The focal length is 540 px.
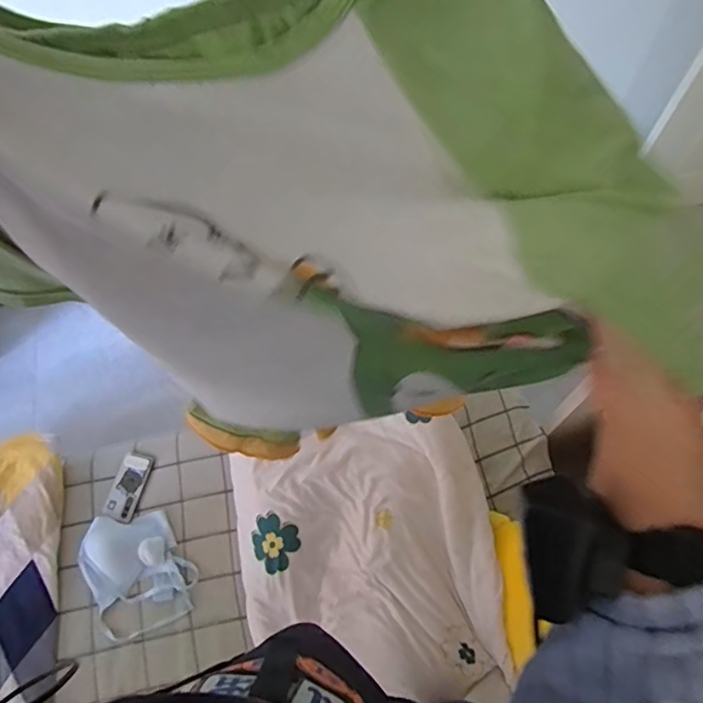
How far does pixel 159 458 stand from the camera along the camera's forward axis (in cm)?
135.9

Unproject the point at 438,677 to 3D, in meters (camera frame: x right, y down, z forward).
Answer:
(0.177, 0.662, 1.106)

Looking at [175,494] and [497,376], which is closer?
[497,376]

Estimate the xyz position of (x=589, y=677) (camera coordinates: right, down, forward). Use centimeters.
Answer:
(11.6, 15.9, 26.5)

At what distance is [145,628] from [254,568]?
10.56 inches

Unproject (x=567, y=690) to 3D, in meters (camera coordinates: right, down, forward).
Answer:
(0.108, 0.170, 0.272)

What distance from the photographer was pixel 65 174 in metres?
0.34

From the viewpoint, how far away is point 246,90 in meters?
0.30

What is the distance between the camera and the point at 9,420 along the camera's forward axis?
1.83 meters

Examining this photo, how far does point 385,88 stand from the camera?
0.28m

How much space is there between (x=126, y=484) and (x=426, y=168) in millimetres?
1274

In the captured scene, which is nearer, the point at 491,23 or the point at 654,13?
the point at 491,23

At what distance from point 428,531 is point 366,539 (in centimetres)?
13.6

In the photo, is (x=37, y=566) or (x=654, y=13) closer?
(x=37, y=566)

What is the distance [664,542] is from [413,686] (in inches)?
41.04

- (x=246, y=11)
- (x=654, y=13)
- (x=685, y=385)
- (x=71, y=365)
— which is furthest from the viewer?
(x=71, y=365)

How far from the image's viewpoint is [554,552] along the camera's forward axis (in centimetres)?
25.7

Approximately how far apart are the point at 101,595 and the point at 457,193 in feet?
4.24

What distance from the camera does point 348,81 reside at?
28.7cm

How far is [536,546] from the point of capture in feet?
0.85

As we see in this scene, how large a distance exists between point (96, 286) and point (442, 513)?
3.159 feet

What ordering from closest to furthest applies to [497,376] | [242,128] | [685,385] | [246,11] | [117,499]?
[685,385] < [246,11] < [242,128] < [497,376] < [117,499]

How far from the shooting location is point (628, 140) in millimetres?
268
